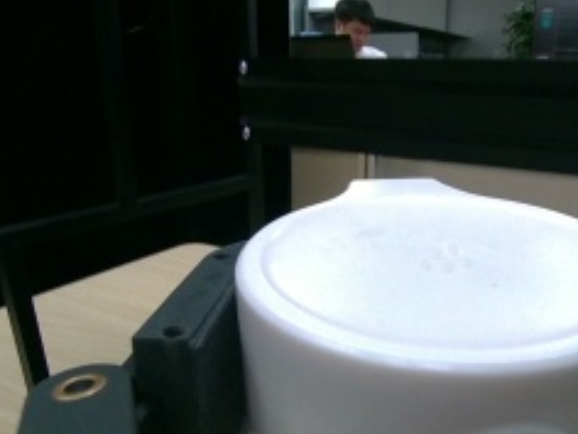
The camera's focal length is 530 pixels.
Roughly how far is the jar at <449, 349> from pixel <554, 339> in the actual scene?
0.5 inches
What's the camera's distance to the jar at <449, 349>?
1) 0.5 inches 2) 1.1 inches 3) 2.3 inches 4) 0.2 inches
3
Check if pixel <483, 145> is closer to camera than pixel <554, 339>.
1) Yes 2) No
2
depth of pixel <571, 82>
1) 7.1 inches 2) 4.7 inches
1
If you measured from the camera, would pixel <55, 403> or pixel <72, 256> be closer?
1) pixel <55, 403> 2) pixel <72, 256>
1
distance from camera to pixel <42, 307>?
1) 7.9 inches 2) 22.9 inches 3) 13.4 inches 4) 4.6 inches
3
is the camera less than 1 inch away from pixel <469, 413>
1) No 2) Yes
1
